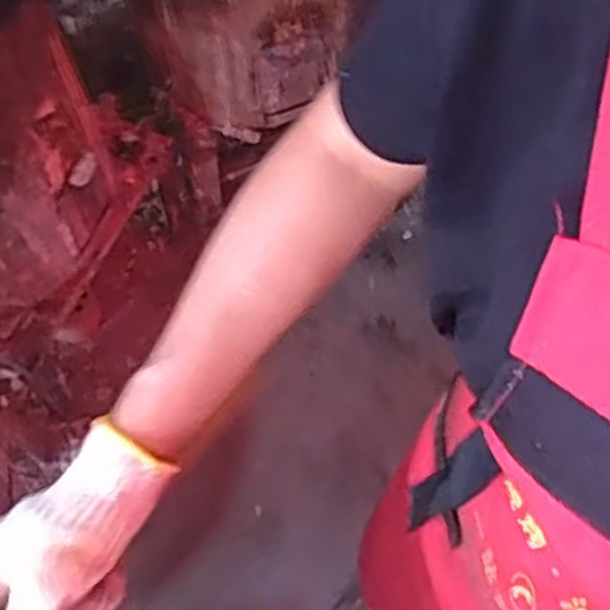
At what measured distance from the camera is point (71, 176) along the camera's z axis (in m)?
1.05

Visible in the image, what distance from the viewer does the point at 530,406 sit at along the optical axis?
34.1cm

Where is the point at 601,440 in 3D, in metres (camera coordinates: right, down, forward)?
(0.105, 0.046, 0.323)

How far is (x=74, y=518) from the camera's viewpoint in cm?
44.3

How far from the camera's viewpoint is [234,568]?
4.481ft

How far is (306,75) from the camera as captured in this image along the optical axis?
1.19 metres

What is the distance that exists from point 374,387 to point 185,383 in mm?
1051

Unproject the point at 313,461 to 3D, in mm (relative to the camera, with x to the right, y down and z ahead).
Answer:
(11, 246, 1455)

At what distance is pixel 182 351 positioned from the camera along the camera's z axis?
0.47 metres

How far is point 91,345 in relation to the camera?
1.51 m

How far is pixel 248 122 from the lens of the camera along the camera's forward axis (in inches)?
48.72

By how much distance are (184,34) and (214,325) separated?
2.608ft

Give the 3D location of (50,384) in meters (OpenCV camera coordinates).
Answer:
(-0.420, 0.127, 1.440)

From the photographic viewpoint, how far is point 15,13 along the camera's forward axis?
80.8cm

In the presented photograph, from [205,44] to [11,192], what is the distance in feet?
1.17
